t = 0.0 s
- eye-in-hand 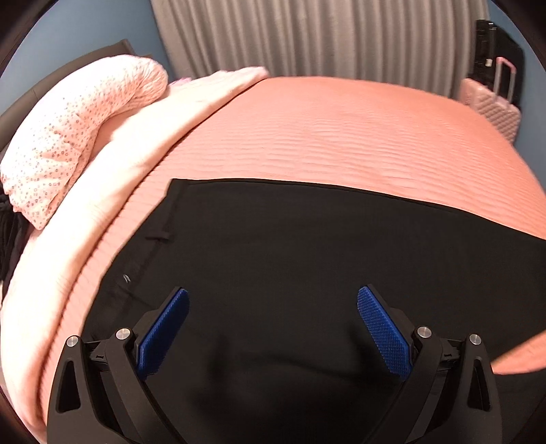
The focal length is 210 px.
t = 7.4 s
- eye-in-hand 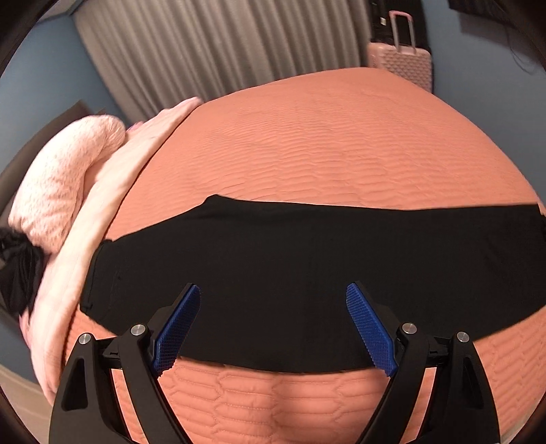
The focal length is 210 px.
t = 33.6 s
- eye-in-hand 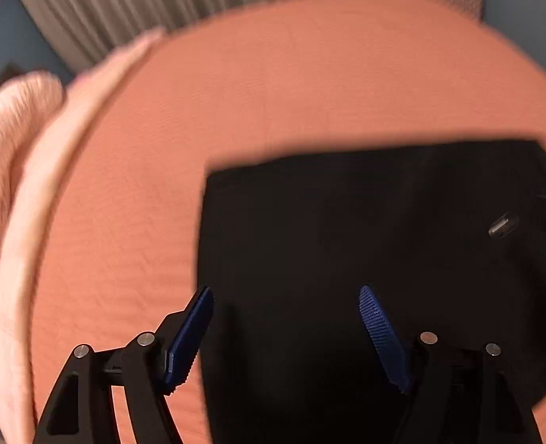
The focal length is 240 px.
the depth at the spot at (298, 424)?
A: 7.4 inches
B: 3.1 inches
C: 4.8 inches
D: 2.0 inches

C: 4.8 inches

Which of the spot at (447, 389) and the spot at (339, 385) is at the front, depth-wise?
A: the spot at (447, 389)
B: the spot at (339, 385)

A: the spot at (447, 389)

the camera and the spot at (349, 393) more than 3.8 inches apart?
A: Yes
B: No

A: Yes

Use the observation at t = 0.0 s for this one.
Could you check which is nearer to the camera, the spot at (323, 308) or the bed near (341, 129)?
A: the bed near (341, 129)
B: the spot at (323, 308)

B: the spot at (323, 308)

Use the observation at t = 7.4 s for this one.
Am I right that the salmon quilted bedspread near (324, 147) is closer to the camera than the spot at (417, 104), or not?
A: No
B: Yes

B: Yes

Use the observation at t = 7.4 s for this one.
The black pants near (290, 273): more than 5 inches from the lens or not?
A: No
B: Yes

B: Yes

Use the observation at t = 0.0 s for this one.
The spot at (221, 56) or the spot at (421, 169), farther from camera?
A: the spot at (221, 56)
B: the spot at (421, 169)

A: the spot at (221, 56)

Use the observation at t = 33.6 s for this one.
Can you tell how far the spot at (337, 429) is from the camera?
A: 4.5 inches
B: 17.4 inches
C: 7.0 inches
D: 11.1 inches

A: 4.5 inches

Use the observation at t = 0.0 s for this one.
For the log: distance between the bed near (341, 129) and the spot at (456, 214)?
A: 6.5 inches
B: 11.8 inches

B: 11.8 inches

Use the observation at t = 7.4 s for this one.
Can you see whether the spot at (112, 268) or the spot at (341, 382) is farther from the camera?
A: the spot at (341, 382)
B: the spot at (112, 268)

B: the spot at (112, 268)

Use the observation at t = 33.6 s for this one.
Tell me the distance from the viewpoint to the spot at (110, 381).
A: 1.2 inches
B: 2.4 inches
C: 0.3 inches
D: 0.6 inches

B: 2.4 inches

